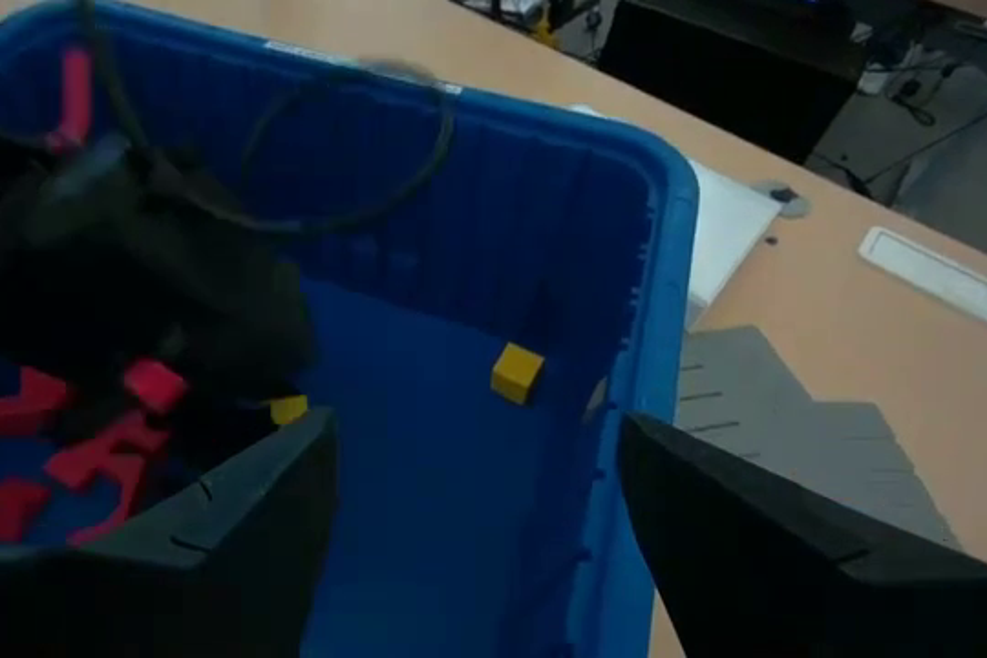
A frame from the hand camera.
In the left-right direction, the small yellow block @ (520,364) is displaced from the claw by 6 cm to the right.
The red block @ (11,501) sits 39 cm from the gripper's fingertips.
The picture puts the small yellow block @ (520,364) at a depth of 44 cm.
